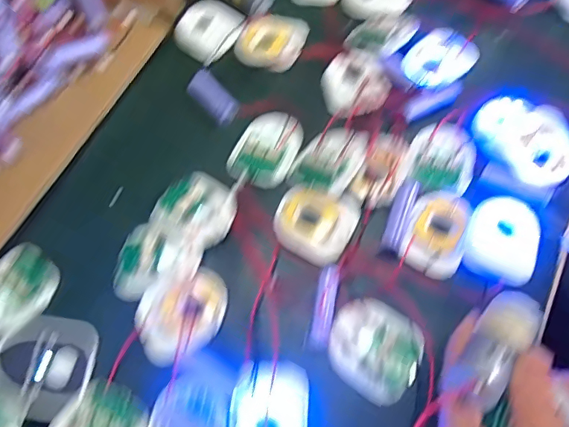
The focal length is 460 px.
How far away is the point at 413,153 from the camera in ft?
1.20

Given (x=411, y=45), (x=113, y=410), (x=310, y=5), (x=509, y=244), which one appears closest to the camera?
(x=113, y=410)

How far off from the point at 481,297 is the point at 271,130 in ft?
0.66

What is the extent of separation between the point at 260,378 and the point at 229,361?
24 mm

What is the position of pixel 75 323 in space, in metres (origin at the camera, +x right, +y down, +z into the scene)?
(-0.143, 0.075, 0.319)

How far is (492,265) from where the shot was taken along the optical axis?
0.32 meters

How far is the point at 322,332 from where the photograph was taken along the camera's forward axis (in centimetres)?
30.9

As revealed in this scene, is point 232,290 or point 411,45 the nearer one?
point 232,290

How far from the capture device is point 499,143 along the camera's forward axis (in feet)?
1.17

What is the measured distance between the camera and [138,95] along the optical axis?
39.5cm

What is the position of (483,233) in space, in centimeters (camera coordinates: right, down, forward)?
(14.2, 1.4, 32.9)

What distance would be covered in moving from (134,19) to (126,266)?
9.50 inches

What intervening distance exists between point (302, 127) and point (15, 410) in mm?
277

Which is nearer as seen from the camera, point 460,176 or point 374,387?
point 374,387

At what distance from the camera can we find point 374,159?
14.36 inches

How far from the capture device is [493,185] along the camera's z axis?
34.7cm

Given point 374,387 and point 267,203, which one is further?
point 267,203

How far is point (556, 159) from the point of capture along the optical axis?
34.5 centimetres

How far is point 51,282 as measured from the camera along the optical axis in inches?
13.34

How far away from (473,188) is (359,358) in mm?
155

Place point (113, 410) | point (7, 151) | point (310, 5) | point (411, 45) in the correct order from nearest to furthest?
point (113, 410), point (7, 151), point (411, 45), point (310, 5)

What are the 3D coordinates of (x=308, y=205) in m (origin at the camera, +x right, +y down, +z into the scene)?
(0.018, -0.006, 0.345)

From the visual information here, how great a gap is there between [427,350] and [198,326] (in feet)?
0.50
